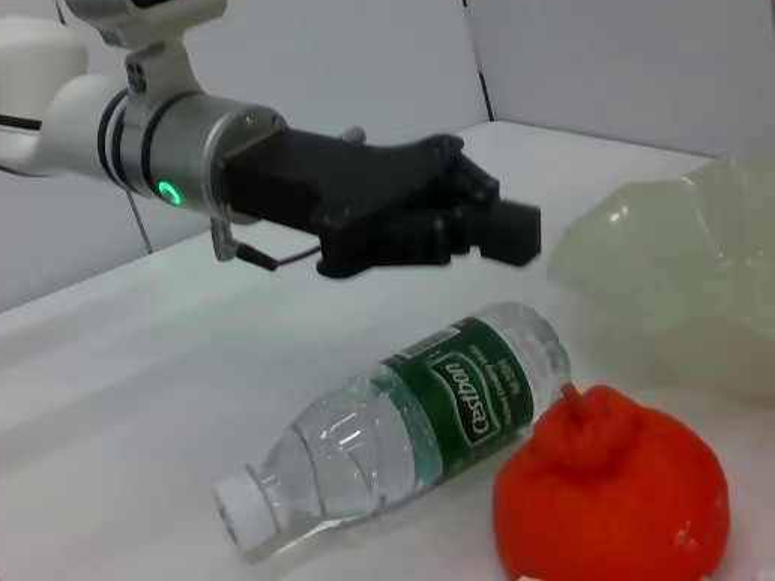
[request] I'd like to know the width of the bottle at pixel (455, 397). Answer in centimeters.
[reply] ~5.7 centimeters
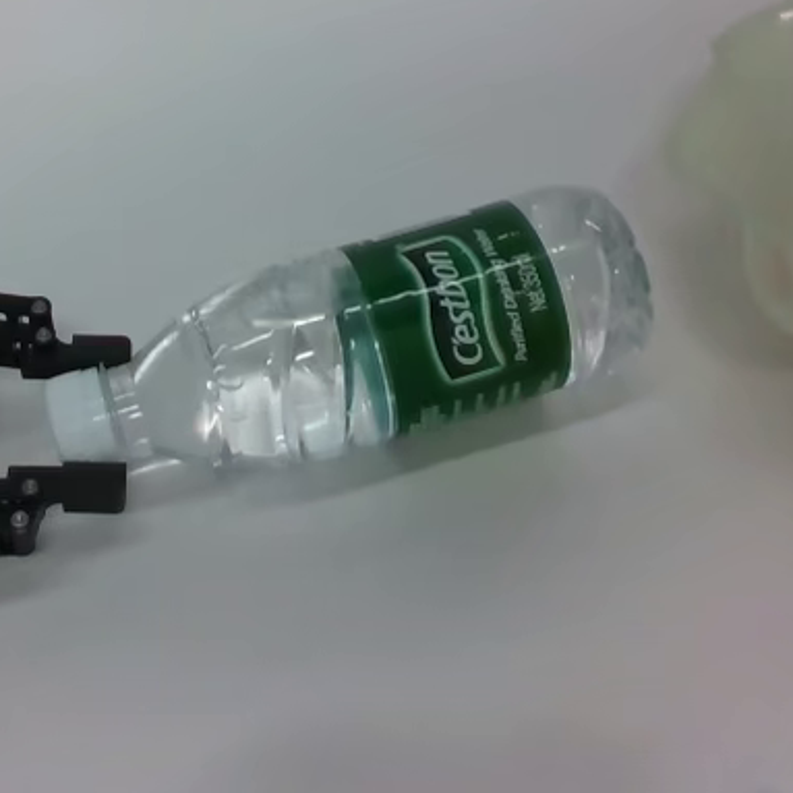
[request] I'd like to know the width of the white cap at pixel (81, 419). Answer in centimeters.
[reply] ~1.8 centimeters
